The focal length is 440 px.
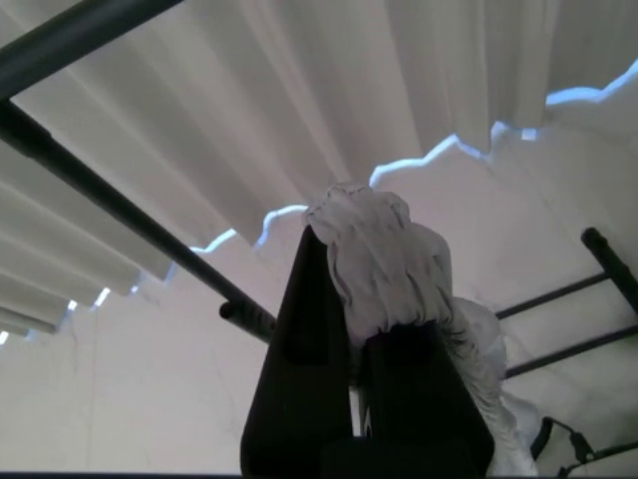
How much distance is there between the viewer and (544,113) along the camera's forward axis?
1.33m

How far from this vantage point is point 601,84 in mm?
1337

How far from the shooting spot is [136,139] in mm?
1089

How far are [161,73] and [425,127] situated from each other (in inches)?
30.71

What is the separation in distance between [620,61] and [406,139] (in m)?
0.64

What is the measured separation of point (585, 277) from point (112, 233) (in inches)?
54.78

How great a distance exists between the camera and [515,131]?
55.47 inches

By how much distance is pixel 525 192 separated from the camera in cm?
130.1

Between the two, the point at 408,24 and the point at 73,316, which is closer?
the point at 408,24

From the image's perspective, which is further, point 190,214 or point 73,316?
point 73,316

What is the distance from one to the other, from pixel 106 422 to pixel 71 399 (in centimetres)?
19.5

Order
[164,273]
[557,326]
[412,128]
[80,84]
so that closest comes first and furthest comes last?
[80,84]
[557,326]
[412,128]
[164,273]

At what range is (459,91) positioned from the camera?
1231 millimetres

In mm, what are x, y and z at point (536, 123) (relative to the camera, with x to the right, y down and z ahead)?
(675, -362, 1362)

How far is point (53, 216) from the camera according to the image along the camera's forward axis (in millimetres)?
1242

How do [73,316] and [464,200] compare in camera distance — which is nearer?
[464,200]

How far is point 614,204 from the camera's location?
1.20m

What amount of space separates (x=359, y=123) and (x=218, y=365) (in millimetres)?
867

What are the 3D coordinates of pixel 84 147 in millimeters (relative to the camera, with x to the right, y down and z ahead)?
(-610, -241, 1093)

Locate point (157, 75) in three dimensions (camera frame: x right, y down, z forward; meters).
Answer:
(-0.380, -0.387, 0.997)

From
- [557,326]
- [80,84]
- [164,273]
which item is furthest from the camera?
[164,273]

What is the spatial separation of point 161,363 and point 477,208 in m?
1.14

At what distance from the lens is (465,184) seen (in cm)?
137.6
